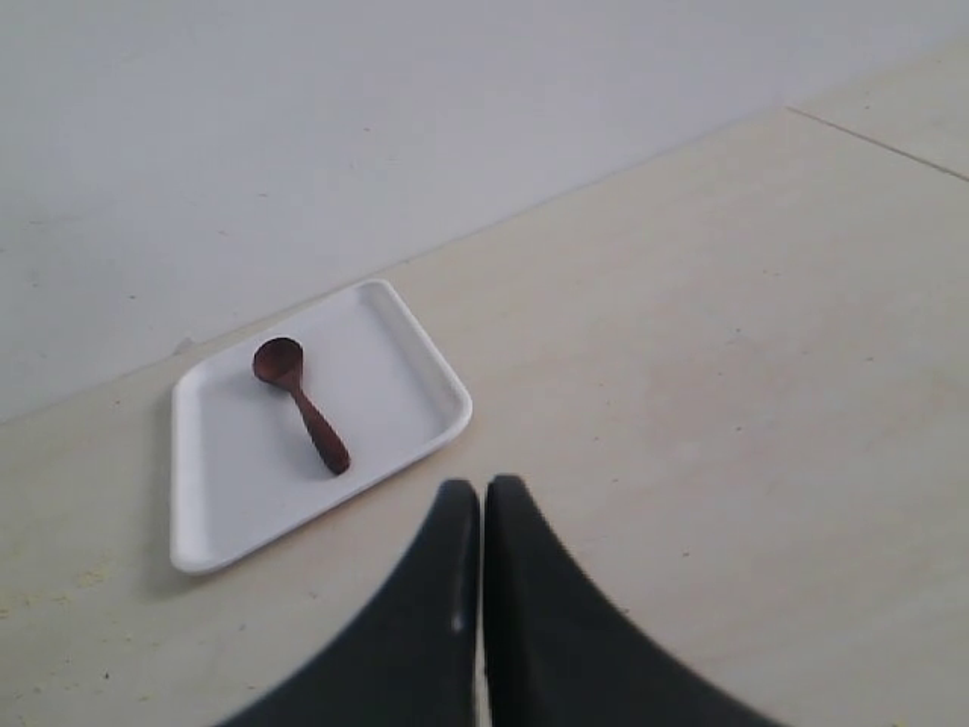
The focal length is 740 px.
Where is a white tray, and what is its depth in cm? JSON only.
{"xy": [250, 477], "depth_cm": 49.1}
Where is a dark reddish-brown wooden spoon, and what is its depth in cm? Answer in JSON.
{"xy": [277, 362], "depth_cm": 59.1}
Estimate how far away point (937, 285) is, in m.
0.42
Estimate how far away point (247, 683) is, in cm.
35.7
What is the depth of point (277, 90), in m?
0.60
